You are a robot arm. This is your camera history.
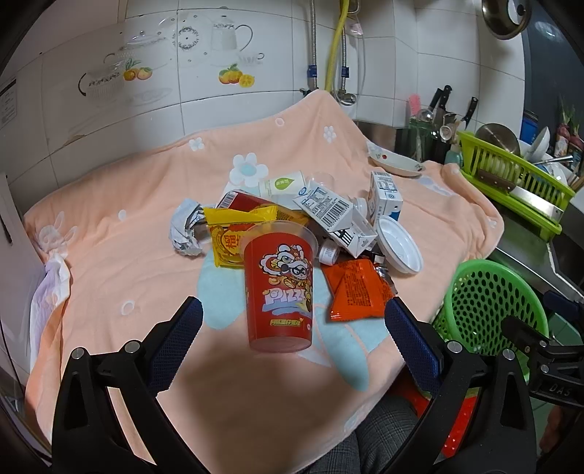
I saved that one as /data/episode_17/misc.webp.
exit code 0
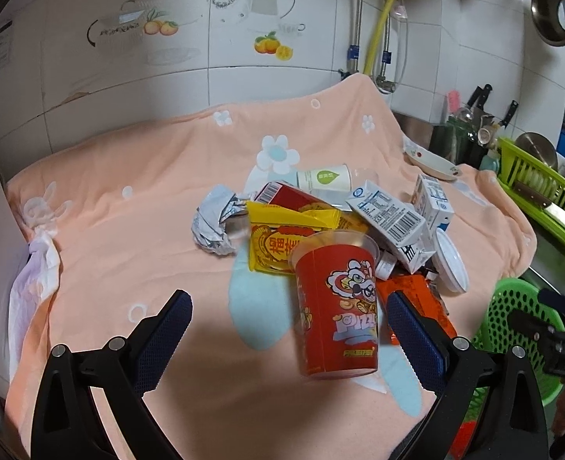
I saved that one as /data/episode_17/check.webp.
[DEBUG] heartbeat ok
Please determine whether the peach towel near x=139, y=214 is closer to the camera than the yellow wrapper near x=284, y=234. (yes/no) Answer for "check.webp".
No.
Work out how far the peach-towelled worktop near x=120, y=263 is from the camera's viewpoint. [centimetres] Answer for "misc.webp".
I'd say 29.6 centimetres.
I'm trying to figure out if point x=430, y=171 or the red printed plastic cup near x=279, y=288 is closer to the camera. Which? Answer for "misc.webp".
That's the red printed plastic cup near x=279, y=288.
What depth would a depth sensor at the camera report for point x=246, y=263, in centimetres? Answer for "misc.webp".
The depth is 22.6 centimetres.
